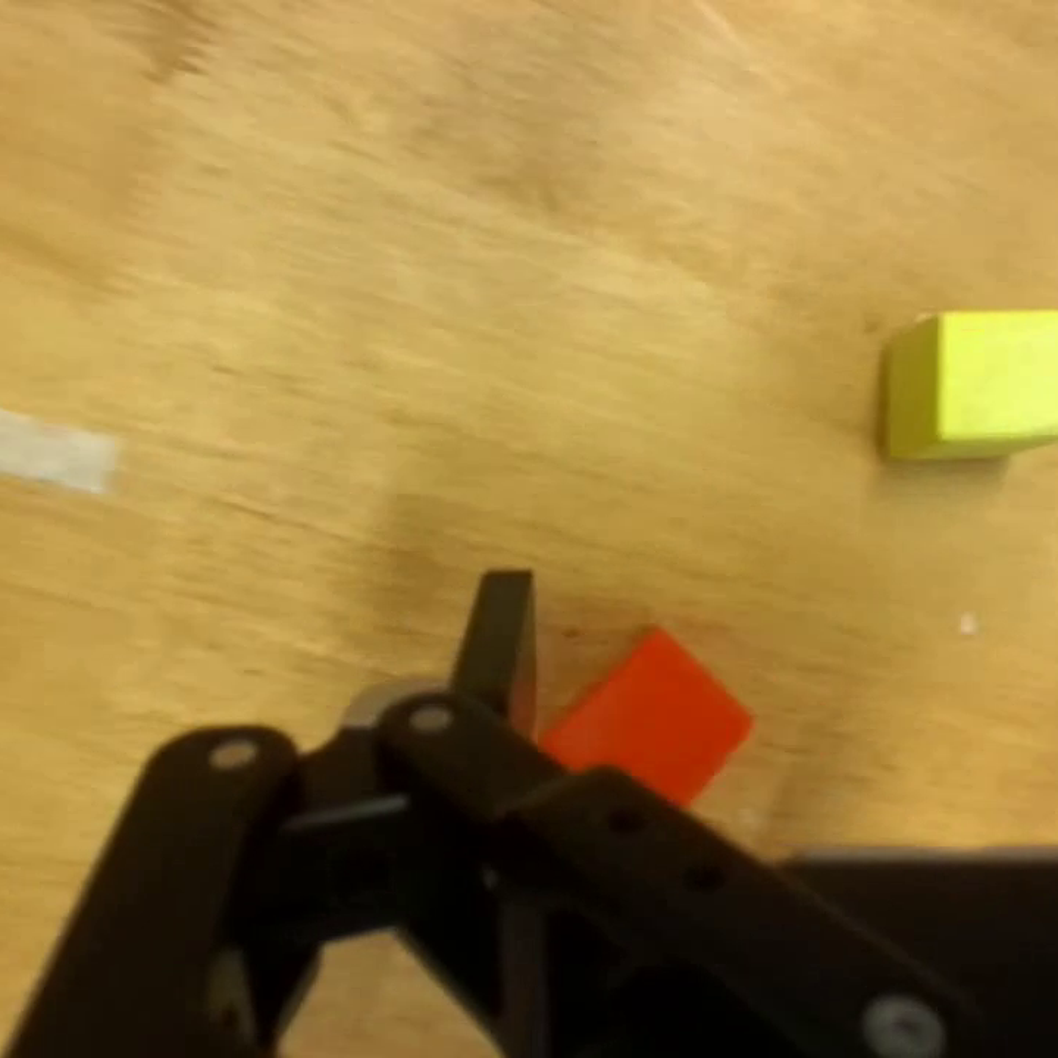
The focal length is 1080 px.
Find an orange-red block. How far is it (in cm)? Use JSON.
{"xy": [664, 717], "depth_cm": 24.3}
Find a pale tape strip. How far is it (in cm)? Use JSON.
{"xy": [9, 443], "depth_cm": 22.6}
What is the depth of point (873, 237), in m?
0.257
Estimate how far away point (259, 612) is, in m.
0.237
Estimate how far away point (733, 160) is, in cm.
24.9
